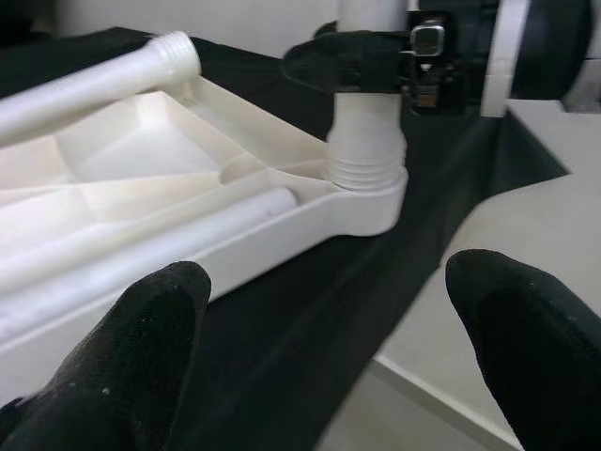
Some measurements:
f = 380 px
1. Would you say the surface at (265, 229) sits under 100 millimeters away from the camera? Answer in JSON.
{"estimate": false}
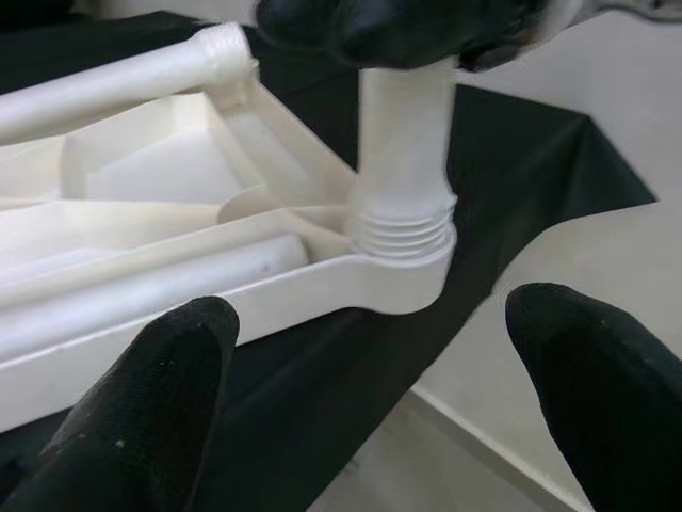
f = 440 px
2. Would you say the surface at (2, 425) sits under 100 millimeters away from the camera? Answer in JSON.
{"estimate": false}
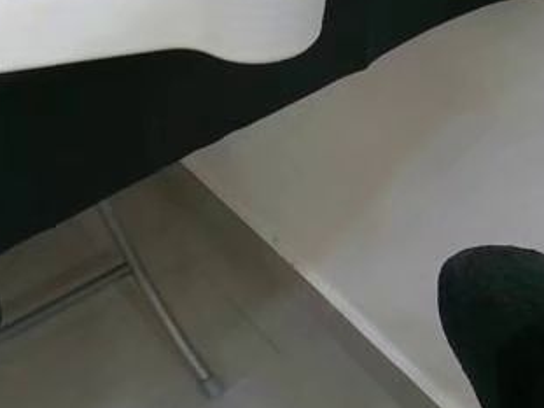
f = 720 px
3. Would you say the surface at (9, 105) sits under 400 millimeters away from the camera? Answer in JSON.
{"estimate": true}
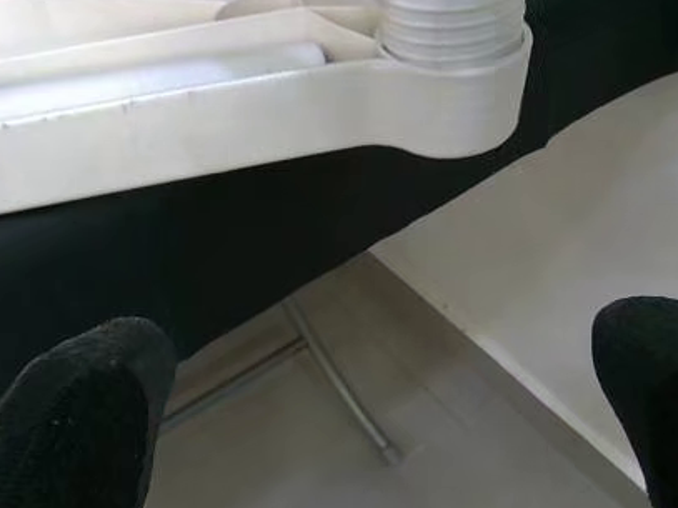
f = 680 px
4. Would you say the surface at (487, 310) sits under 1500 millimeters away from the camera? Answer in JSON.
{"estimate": true}
